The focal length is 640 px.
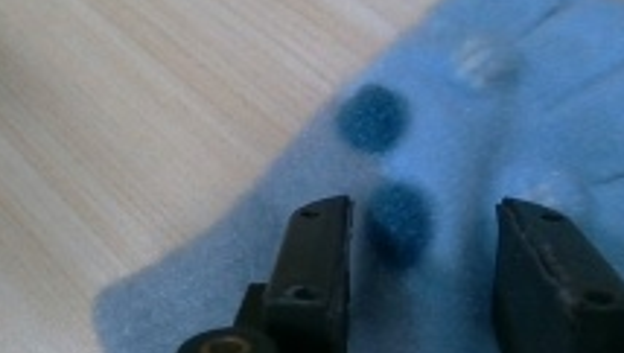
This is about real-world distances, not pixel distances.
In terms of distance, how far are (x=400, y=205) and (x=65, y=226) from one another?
91mm

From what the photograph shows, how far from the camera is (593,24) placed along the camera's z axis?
12.8 centimetres

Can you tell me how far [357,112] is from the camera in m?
0.116

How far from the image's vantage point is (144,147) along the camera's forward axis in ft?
0.516

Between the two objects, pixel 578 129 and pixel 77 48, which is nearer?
pixel 578 129

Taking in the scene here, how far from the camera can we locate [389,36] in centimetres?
14.9

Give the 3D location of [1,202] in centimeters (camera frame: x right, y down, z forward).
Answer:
(-7.7, 0.7, 16.3)

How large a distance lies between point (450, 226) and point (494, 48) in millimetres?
47

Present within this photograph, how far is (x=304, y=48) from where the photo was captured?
6.05 inches

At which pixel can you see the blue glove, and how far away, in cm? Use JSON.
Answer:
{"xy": [558, 126], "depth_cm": 11.2}

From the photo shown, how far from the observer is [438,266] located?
95mm

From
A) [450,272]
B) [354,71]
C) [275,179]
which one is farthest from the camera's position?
[354,71]

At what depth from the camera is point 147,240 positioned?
15.1 centimetres

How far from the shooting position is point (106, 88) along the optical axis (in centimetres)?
16.4

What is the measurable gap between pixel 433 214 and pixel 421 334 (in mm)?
18

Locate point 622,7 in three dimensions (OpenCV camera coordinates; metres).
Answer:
(0.066, -0.036, 0.130)

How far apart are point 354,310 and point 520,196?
3.2 centimetres

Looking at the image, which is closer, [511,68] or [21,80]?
[511,68]
